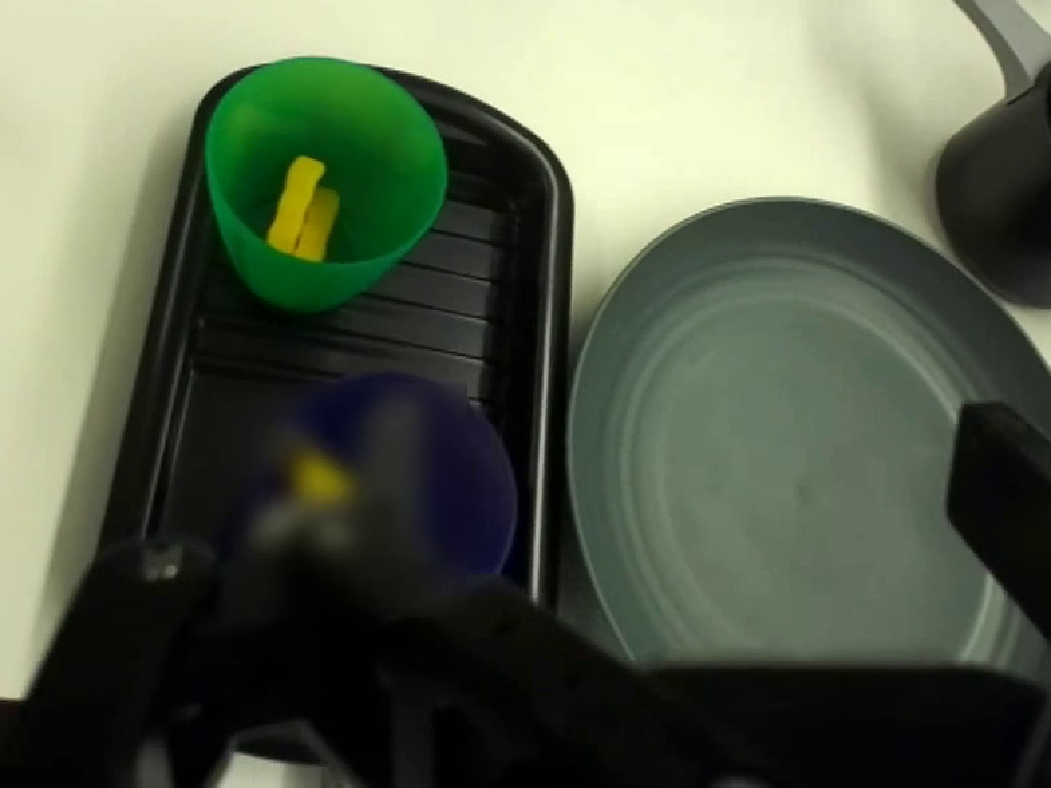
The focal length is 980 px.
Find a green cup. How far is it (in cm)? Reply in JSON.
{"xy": [326, 110], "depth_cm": 34.7}
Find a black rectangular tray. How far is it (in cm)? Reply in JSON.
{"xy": [457, 321], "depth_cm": 39.7}
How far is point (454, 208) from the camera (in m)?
0.415
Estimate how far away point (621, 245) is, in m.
0.438
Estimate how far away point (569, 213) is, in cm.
40.5
